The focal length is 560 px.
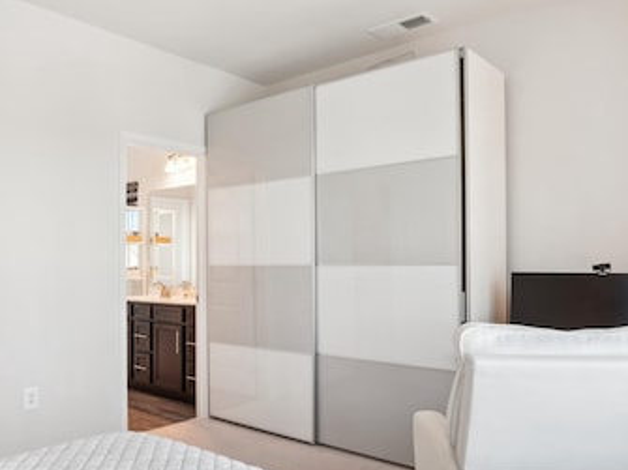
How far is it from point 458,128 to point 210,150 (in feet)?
6.37

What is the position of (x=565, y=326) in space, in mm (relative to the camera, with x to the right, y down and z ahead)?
(1295, 486, 3018)

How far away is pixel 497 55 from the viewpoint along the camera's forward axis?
3.70 meters

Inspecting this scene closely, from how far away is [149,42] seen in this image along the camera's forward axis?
3.86 metres

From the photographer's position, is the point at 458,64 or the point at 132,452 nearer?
the point at 132,452

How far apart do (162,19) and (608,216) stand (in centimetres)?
287

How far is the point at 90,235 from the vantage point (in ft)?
11.4

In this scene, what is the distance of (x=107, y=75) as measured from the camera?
366cm

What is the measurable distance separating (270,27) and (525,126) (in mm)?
1705

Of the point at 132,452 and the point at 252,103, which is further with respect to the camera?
the point at 252,103

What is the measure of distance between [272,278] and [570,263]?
6.11ft

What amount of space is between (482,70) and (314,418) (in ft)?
7.79

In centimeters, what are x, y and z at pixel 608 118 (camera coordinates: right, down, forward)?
(162, -63, 334)

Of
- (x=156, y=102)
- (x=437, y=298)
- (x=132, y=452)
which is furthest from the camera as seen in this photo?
(x=156, y=102)

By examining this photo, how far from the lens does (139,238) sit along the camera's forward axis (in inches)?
231

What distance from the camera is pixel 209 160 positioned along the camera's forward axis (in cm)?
437

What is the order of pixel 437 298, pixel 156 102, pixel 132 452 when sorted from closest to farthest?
1. pixel 132 452
2. pixel 437 298
3. pixel 156 102

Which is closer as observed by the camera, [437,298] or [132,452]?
[132,452]

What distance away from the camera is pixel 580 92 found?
343 cm

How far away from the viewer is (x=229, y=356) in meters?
4.17

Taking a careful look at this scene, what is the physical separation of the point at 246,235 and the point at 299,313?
29.1 inches

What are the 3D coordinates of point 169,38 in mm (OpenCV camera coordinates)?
(-978, -1309, 3815)

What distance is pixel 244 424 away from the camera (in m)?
4.06
